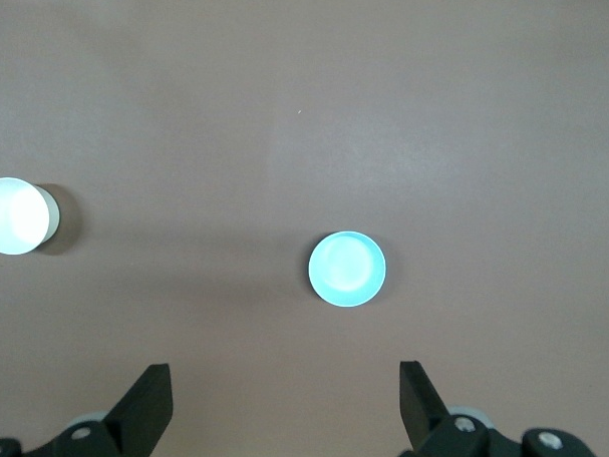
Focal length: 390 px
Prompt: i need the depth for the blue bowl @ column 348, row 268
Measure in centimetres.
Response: about 63.1 centimetres

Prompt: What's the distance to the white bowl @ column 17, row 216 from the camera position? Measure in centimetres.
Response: about 62.6 centimetres

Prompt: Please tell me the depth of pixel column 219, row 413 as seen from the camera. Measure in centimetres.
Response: about 67.4 centimetres

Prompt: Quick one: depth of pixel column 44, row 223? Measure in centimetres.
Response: about 62.0 centimetres

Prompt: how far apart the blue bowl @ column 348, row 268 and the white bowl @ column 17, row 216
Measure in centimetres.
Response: about 53.9 centimetres

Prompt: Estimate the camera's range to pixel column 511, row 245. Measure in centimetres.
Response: about 62.8 centimetres

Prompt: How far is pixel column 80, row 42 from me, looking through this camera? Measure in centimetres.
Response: about 62.0 centimetres

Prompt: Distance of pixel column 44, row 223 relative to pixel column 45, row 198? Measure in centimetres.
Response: about 4.2 centimetres

